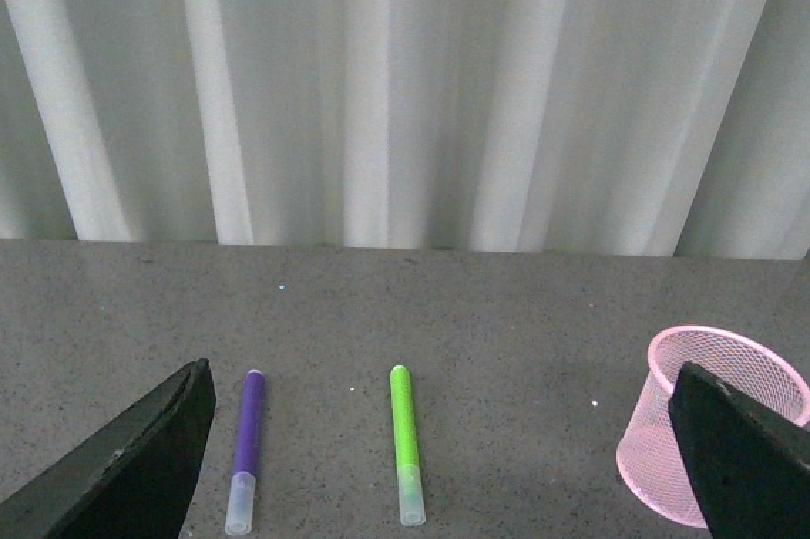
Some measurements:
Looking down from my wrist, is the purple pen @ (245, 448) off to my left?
yes
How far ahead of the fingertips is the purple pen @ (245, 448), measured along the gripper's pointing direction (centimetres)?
20.1 centimetres or so.
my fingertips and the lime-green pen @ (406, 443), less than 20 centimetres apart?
no
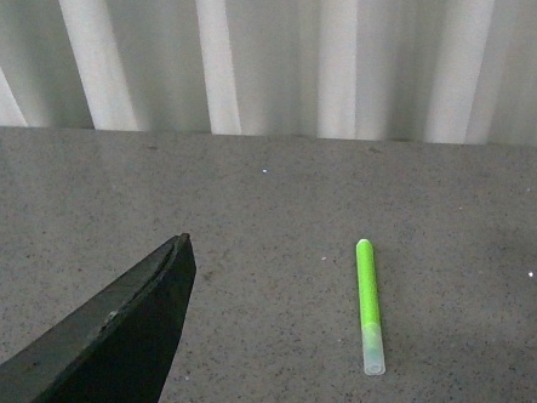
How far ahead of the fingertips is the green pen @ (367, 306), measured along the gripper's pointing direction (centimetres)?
20.9 centimetres or so.
